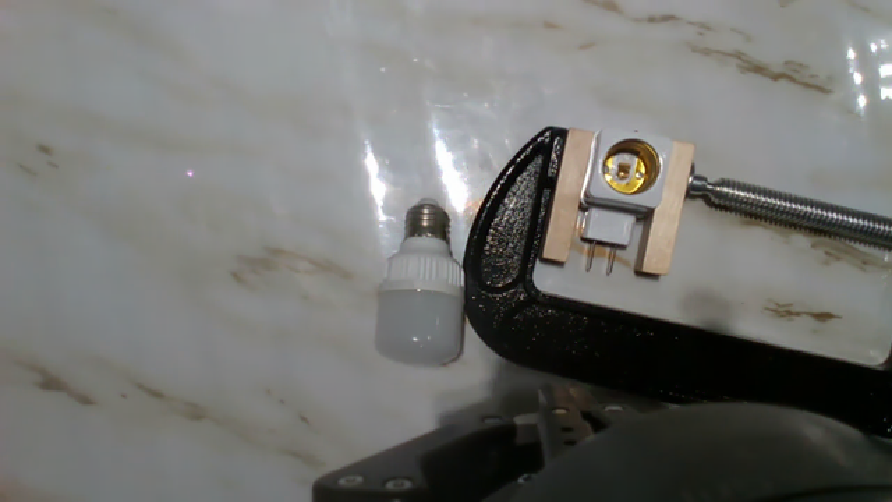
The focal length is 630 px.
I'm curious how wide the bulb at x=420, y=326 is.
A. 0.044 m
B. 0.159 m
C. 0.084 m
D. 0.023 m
A.
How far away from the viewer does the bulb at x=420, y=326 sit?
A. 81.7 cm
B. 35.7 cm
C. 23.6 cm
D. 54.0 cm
B.
